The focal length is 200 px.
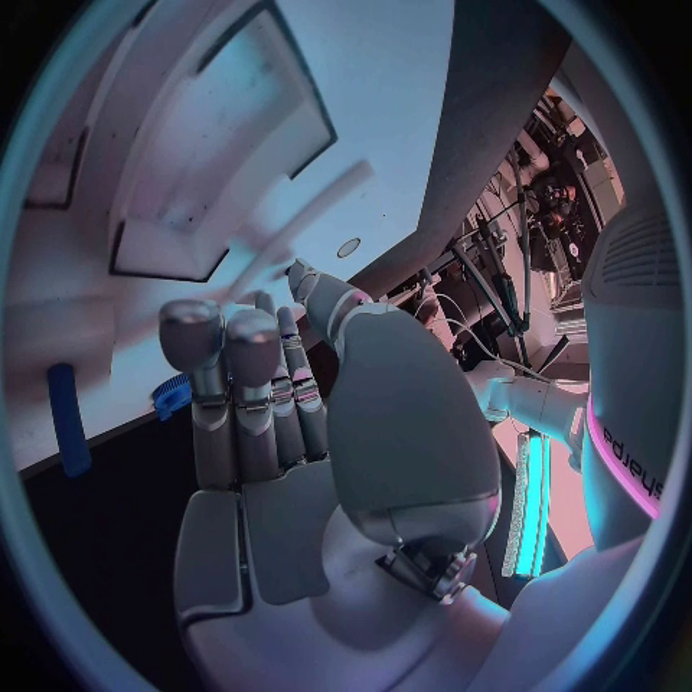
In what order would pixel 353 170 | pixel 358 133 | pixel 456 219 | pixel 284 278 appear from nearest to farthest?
pixel 358 133
pixel 353 170
pixel 284 278
pixel 456 219

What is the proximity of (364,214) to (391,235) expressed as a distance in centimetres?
8.2

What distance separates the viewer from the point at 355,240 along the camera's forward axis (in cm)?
15.2

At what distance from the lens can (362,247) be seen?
180 millimetres

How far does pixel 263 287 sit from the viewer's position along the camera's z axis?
0.429 feet

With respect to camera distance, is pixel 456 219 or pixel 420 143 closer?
pixel 420 143

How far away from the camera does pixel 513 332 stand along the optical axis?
1.709 feet

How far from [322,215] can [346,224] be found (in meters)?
0.03

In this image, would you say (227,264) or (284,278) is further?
(284,278)

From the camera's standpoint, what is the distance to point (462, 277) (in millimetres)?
1236

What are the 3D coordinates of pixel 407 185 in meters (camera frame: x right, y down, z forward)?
(0.050, -0.097, 0.123)

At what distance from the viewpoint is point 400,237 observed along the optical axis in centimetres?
21.8

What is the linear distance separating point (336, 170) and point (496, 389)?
0.49 metres

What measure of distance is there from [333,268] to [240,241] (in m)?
0.11

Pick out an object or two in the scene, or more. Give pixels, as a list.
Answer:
- blue bar [62, 418]

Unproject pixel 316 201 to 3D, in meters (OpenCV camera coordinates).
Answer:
(-0.013, -0.061, 0.092)

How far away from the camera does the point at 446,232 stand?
341mm

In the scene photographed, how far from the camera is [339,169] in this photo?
0.263 feet
